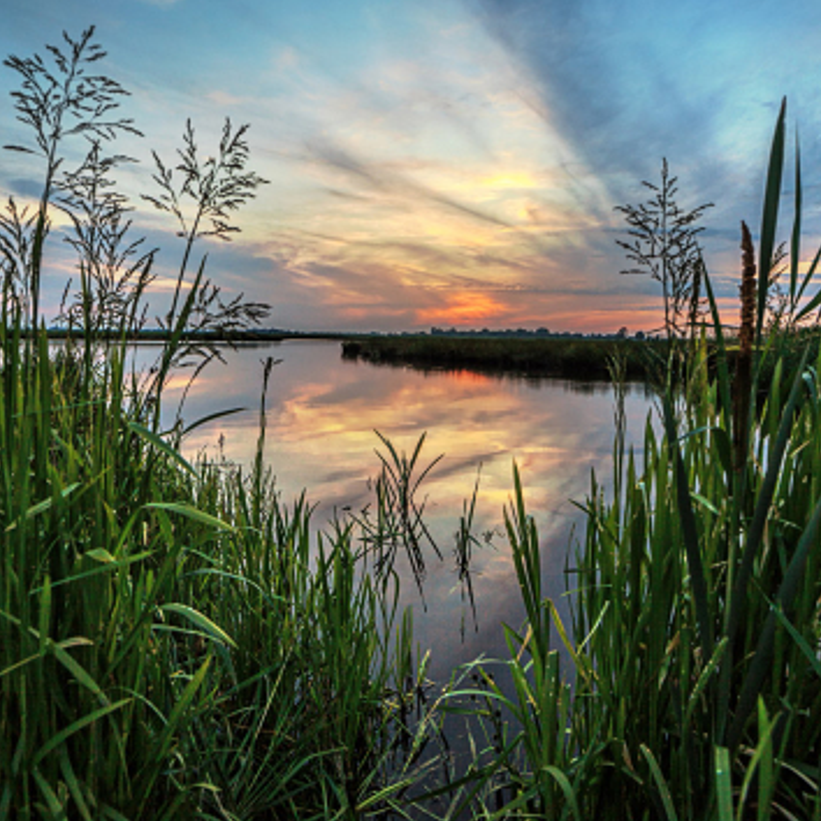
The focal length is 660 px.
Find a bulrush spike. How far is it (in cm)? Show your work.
Position in the image: (745, 349)
Edges: (738, 467), (745, 223)
Size in the image = sqrt((745 - 738)^2 + (467 - 223)^2) = 244 px
Actual size: about 29.0 cm
Distance = focal length * actual size / size in the image = 660 * 29.0 / 244 = 78.4 cm
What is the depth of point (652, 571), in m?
0.911
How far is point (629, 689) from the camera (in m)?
0.928
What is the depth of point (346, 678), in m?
1.134
